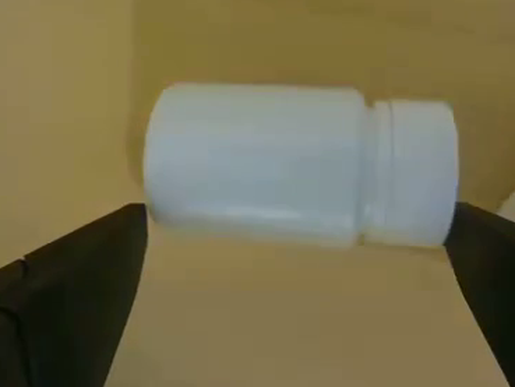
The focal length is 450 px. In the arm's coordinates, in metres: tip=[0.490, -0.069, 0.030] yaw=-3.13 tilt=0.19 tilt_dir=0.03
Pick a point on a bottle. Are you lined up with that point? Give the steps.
Bottle: at (303, 183)
Going straight down, the gripper lands at: (310, 160)
Offset right in the picture ≈ 0.002 m
Offset up in the picture ≈ 0.021 m, after correcting for the viewing angle (in raw pixels, the point is below the landing spot)
Picture right, in the arm's axes = (cos(yaw), sin(yaw)) = (cos(-3.13), sin(-3.13)) = (-1.000, -0.012)
Picture up, in the arm's axes = (-sin(yaw), cos(yaw)) = (0.012, -1.000)
Move = offset right × picture right + offset up × picture up = 0.002 × (-1.000, -0.012) + 0.021 × (0.012, -1.000) = (-0.002, -0.021) m
Goal = tip + move = (0.490, -0.069) + (-0.002, -0.021) = (0.488, -0.090) m
Length of the move = √((-0.002)² + (-0.021)²) = 0.021 m
Lined up (within 0.02 m)? 0.021 ≥ 0.02, so no
